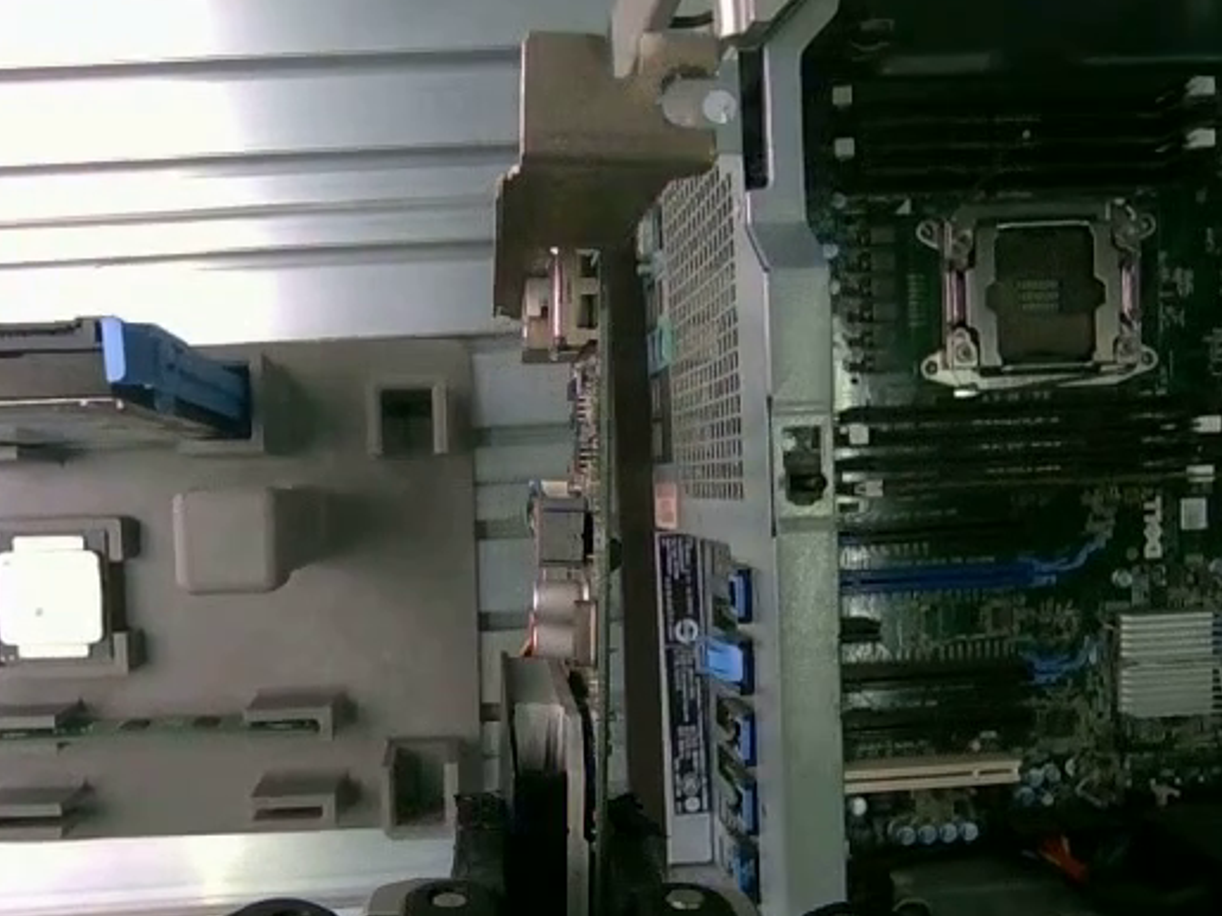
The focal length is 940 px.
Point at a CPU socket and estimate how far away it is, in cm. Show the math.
Location: (1040, 276)
Endpoints: (943, 300), (1139, 293)
Size in the image = √((1139 − 943)² + (300 − 293)²) = 196 px
Physical size ≈ 8.5 cm
Depth = focal length × physical size ÷ size in the image = 940 × 8.5 ÷ 196 = 40.8 cm
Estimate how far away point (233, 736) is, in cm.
37.9
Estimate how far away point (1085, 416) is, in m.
0.392
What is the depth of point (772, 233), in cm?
24.6
